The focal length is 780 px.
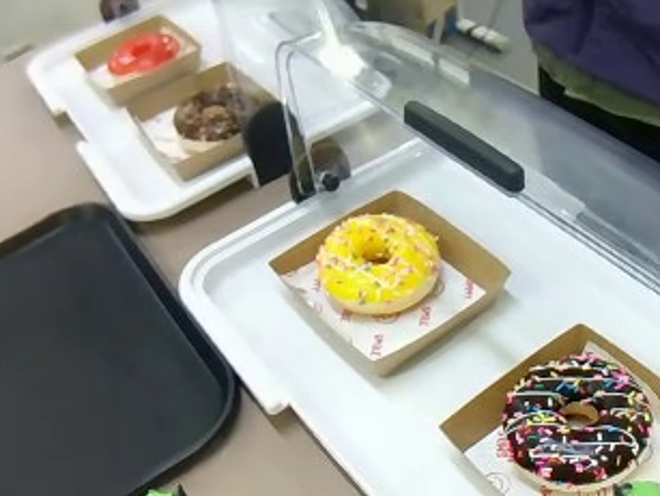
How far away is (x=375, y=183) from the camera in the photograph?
692 mm

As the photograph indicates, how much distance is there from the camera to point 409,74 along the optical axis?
0.483m

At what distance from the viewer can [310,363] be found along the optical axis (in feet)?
1.851

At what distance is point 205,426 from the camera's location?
54.5cm

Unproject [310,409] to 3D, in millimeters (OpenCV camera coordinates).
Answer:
(-15, 112, 534)

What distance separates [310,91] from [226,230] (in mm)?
168

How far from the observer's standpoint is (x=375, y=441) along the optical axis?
0.505 meters

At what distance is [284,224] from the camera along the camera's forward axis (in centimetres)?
66.2

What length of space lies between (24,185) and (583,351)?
0.622 meters

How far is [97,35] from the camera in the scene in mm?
1009

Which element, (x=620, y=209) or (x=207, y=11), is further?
(x=207, y=11)

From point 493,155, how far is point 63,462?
1.249 ft

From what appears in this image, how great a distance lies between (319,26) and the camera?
560 millimetres

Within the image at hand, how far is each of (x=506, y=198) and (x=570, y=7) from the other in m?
0.196

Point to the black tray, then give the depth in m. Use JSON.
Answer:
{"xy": [48, 376], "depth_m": 0.609}

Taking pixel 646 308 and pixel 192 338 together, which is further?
pixel 192 338

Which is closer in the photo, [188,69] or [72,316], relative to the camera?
[72,316]

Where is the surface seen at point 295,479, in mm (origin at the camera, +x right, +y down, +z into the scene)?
(-25, 153, 501)
